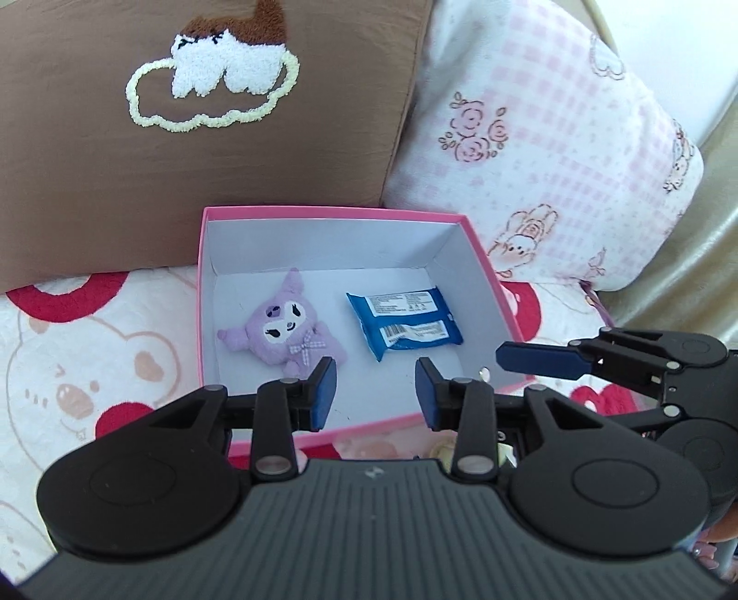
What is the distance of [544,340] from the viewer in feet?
1.540

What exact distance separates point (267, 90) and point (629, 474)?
1.012 ft

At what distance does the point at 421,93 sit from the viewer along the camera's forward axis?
34.2 cm

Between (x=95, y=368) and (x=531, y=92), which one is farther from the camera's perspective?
(x=531, y=92)

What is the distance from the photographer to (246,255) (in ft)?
1.154

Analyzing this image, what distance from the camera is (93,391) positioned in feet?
0.818

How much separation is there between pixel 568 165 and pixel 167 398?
0.536m

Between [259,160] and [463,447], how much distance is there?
0.284m

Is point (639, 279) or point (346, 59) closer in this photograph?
point (346, 59)

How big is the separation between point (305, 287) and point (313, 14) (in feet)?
0.949

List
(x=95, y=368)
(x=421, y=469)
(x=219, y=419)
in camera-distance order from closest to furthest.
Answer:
(x=421, y=469) → (x=219, y=419) → (x=95, y=368)

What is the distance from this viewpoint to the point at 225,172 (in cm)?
27.6

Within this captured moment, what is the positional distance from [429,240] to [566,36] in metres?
0.299

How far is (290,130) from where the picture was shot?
0.271 metres

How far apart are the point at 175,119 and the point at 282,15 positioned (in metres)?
0.125

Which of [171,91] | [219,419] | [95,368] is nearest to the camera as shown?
[219,419]

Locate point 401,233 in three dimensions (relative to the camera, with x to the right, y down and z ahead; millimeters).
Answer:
(34, -57, 388)

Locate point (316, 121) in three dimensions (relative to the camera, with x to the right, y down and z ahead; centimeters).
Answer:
(-4.8, -14.2, 27.4)

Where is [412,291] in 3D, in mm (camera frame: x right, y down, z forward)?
(52, 9, 440)

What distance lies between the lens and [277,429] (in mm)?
73

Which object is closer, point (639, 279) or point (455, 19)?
point (455, 19)

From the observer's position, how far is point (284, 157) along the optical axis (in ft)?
0.939

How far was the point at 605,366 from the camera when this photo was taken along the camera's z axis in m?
0.155
